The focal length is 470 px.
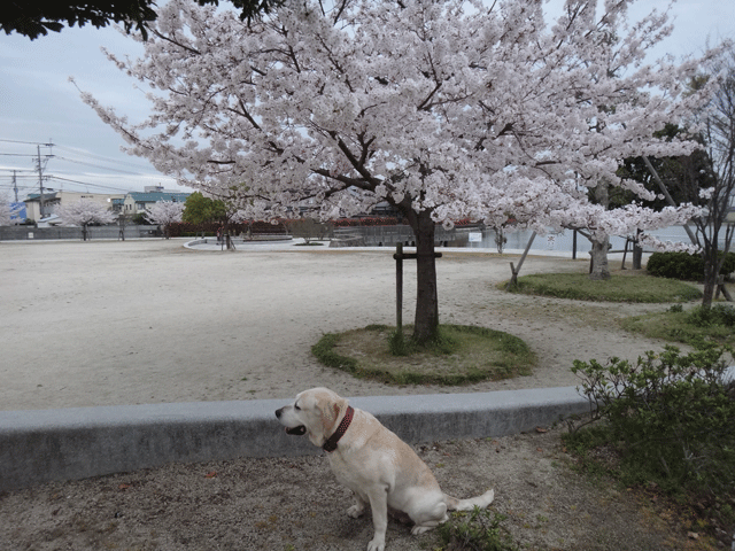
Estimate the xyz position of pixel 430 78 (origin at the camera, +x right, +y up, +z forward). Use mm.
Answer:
(682, 2146, 5094)

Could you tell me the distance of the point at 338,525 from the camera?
259cm

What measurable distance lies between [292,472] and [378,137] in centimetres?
344

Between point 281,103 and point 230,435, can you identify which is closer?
point 230,435

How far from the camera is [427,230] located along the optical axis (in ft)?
20.6

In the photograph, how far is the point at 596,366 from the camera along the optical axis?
3.21m

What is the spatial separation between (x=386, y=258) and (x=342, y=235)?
15.9 meters

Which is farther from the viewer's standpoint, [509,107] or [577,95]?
[577,95]

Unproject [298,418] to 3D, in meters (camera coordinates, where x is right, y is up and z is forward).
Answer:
(-0.35, -0.71, 2.33)

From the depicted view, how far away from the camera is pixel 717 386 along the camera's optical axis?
310cm

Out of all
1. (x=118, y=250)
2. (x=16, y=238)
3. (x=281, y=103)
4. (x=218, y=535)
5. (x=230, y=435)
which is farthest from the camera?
(x=16, y=238)

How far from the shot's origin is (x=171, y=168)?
20.1 ft

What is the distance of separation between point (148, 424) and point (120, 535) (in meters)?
0.70

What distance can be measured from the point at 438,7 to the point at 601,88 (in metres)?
2.93

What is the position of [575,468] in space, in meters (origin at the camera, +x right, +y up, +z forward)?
(1.37, -1.27, 3.08)

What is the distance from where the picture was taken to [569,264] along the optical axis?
19.5m

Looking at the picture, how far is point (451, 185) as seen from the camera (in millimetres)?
5188

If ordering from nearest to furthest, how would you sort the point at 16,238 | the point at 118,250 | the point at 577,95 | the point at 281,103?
the point at 281,103 → the point at 577,95 → the point at 118,250 → the point at 16,238

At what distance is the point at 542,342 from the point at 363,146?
14.1ft

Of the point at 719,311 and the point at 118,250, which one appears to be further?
the point at 118,250

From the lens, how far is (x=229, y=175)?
646 centimetres

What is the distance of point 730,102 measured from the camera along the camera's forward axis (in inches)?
305

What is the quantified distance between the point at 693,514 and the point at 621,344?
16.5ft
